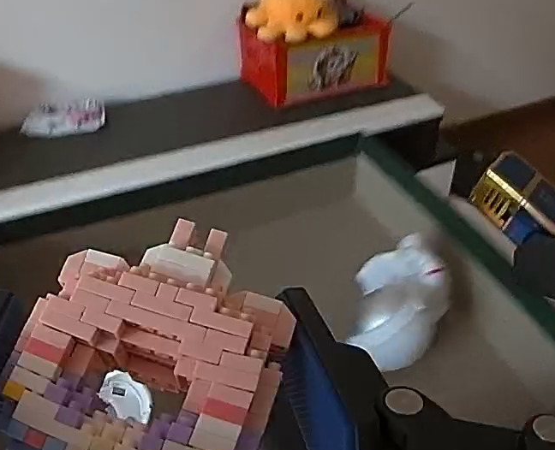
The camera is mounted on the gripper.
Operator: Work out which of the white figurine @ column 400, row 311 and the point at column 392, row 8 is closer to the camera. Answer in JSON.
Robot: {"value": "white figurine @ column 400, row 311"}
Operator: How far is the blue box @ column 519, row 196 from me, looking through this camera (cm)? Answer in JSON.
Robot: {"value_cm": 15.1}
Operator: Of the two, the yellow plush @ column 291, row 8 and the dark shallow tray @ column 480, row 251, which one is farther back? Answer in JSON.
Robot: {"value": "yellow plush"}
Operator: From this vantage point, how far off is the point at column 390, row 231 (cm)? Answer in JSON.
Robot: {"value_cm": 35.9}
